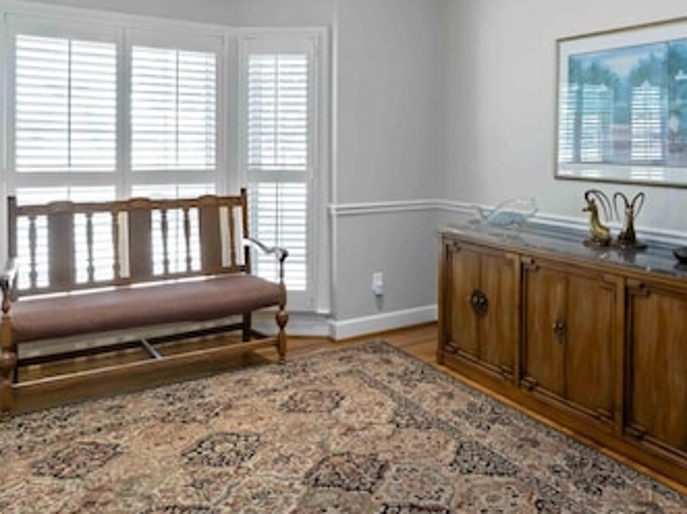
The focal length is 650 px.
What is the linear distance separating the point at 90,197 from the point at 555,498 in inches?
129

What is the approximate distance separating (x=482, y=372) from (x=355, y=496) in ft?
4.51

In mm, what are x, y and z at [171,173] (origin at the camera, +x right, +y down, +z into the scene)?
(-1142, -583, 4515)

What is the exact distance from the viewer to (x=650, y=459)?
269 centimetres

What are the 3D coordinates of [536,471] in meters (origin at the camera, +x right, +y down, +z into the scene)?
(0.80, 0.87, 2.69)

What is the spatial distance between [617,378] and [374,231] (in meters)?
2.28

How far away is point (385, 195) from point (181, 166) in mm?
1421

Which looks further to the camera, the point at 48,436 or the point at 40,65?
the point at 40,65

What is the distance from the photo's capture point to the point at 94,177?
170 inches

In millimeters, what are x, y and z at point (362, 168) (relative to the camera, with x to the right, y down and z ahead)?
(144, -638, 4608)

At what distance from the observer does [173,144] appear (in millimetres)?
4489

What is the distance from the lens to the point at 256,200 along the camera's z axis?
184 inches

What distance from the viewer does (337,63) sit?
4412mm

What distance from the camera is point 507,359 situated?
3.50 meters

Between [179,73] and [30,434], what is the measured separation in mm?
2380

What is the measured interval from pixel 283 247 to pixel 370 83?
1.32 meters

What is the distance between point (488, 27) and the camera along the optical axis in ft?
13.8

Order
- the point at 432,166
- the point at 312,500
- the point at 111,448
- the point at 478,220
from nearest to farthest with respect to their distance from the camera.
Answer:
1. the point at 312,500
2. the point at 111,448
3. the point at 478,220
4. the point at 432,166

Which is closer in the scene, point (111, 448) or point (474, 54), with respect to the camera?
point (111, 448)

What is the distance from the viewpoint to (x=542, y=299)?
10.5ft

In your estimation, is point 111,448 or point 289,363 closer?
point 111,448

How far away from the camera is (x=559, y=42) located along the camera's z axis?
11.9 ft

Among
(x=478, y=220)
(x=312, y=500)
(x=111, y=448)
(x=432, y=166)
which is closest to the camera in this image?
(x=312, y=500)
